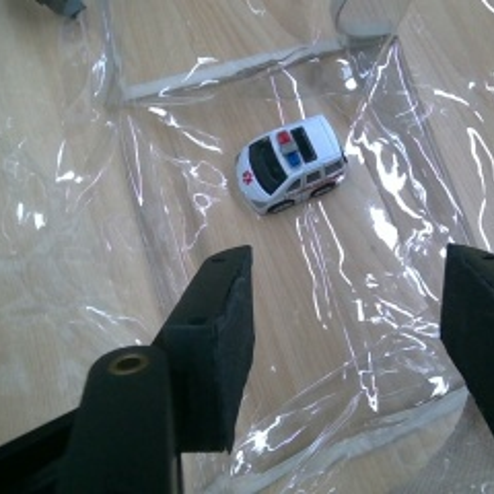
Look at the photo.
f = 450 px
<question>How far is the small white toy police car from me, looking through this camera? (Unit: inches) Tell me briefly.</question>
<answer>Looks like 9.4 inches.</answer>
<question>Not the length, the width: how wide is the small white toy police car? (Unit: inches) Tell me briefly.</question>
<answer>2.3 inches or so.</answer>
